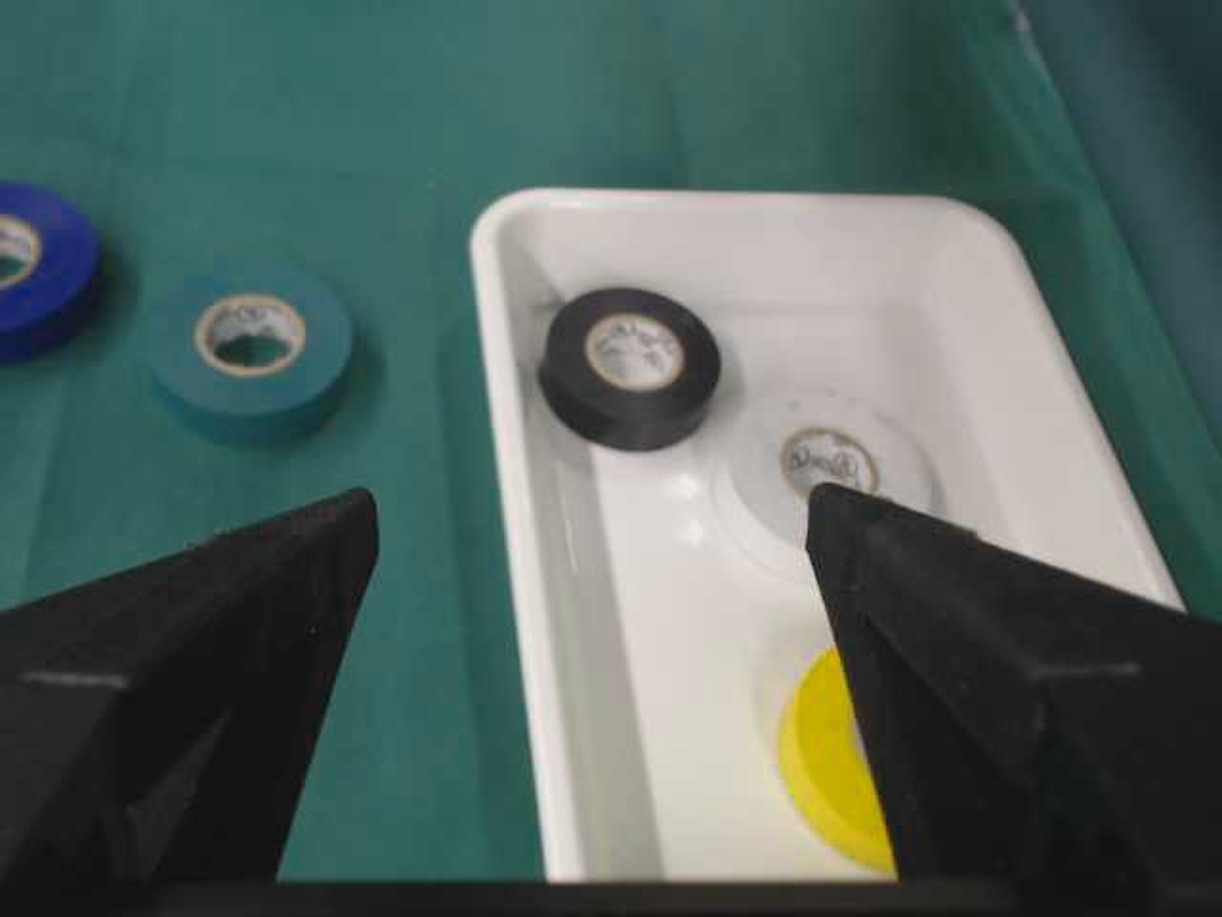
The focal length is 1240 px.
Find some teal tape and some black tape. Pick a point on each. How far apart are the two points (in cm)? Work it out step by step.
Teal tape: at (235, 310), depth ≈ 44.8 cm
Black tape: at (631, 386), depth ≈ 45.3 cm
Difference across the image ≈ 14.5 cm
Depth difference = 45.3 - 44.8 = 0.5 cm
Straight-line distance = √(difference across the image² + depth difference²) = √(14.5² + 0.5²) = 14.5 cm
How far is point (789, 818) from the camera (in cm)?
38.6
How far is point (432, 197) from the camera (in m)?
0.515
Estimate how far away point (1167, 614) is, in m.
0.101
